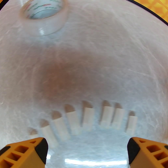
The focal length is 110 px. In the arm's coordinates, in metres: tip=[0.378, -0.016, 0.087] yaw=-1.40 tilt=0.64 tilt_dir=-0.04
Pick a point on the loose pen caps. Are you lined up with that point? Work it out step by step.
Loose pen caps: pixel (87, 118)
Spot straight below the gripper: (71, 124)
Error right in the picture: about 0.025 m
Error up in the picture: about 0.011 m
Picture right, in the arm's axes = (cos(yaw), sin(yaw)) = (cos(-1.40), sin(-1.40)) = (0.170, -0.985)
Picture up, in the arm's axes = (-sin(yaw), cos(yaw)) = (0.985, 0.170)
Move = error right * picture right + error up * picture up = 0.025 * (0.170, -0.985) + 0.011 * (0.985, 0.170) = (0.015, -0.023) m
Goal = tip + move = (0.378, -0.016) + (0.015, -0.023) = (0.393, -0.039) m
Distance to move = sqrt(0.015^2 + (-0.023)^2) = 0.027 m
Lined up (within 0.02 m)? 0.027 >= 0.02, so no
